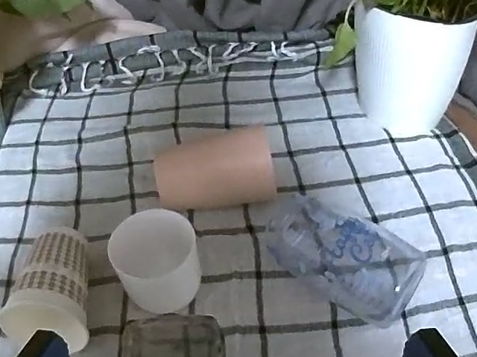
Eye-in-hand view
Of the checked paper cup at (50, 285) or the pink cup at (215, 169), which would a left-moving sweep hit last? Return JSON.
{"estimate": "the checked paper cup"}
To push the pink cup at (215, 169) away from the checked paper cup at (50, 285), should I put my hand on the left or right side of the pink cup at (215, 169), as seen from the camera? Return JSON.
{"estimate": "left"}
If the photo were flipped upside down, which of the white cup at (156, 259) or the pink cup at (215, 169) would end up nearer the bottom edge? Return JSON.
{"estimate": "the pink cup"}
From which side should air be blown at the white cup at (156, 259) to move it toward the photo's middle, right or left? Return JSON.
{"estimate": "left"}
If the photo were rotated 90 degrees clockwise, which would be further left: the white cup at (156, 259) or the pink cup at (215, 169)? Return JSON.
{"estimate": "the white cup"}
